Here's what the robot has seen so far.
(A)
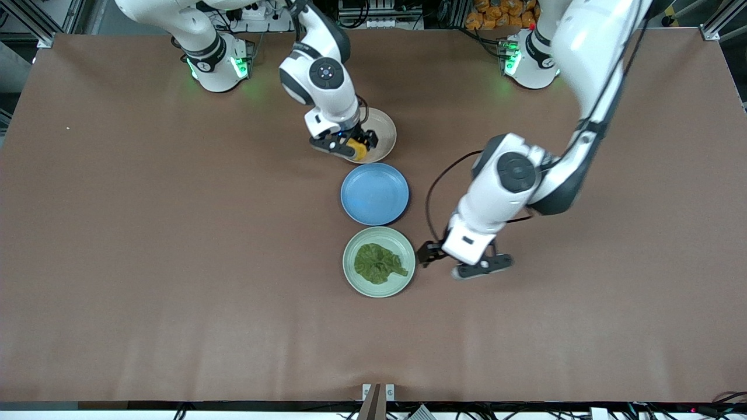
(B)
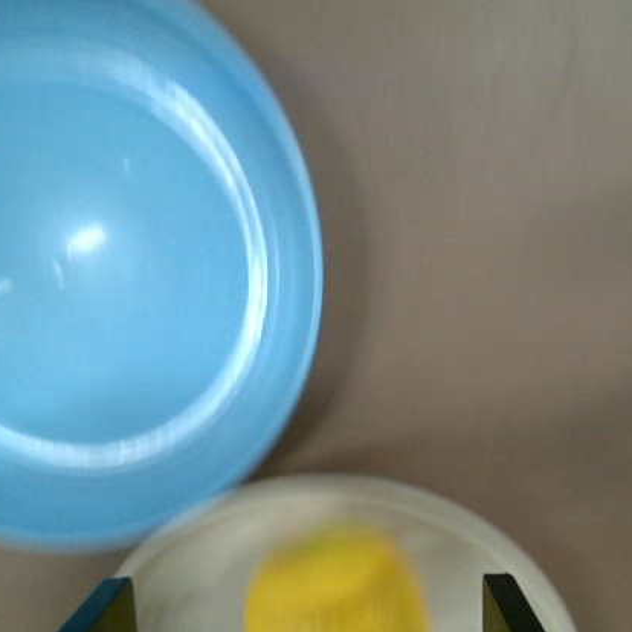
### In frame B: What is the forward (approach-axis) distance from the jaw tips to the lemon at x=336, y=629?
0.027 m

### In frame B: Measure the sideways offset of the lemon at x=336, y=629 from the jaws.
0.006 m to the right

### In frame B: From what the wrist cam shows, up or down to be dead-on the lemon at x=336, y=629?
Down

